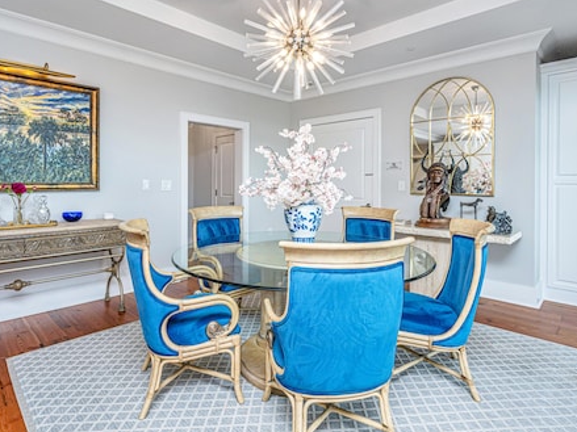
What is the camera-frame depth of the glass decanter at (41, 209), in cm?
313.5
